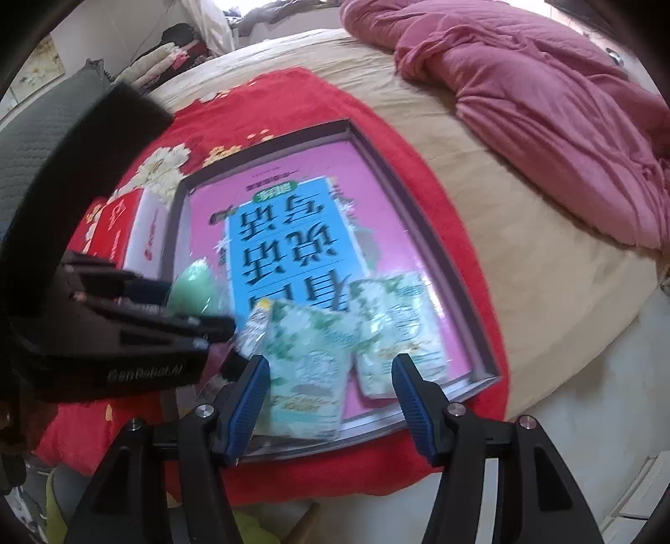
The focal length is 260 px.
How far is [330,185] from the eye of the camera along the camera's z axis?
0.245 meters

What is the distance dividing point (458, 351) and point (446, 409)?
0.100 metres

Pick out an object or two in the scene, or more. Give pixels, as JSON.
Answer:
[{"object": "pink quilt", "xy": [545, 125]}]

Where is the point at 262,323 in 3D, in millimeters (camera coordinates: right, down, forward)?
(-46, 21, 167)

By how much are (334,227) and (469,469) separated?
204 mm

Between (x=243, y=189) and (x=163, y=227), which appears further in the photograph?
(x=243, y=189)

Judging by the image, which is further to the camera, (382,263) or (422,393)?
(382,263)

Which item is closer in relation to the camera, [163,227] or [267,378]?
[267,378]

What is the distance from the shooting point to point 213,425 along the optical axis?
2.76 inches

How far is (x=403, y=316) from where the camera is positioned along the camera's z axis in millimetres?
155

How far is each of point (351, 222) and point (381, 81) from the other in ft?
1.409

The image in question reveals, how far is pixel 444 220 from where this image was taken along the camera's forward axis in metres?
0.200

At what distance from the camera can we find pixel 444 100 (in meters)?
0.329

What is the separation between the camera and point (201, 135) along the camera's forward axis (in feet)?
1.212

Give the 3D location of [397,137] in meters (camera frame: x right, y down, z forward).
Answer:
(0.078, -0.187, 0.263)

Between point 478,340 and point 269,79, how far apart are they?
65.8 cm

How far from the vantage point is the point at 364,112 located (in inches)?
11.96

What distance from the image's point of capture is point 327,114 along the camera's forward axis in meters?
0.321
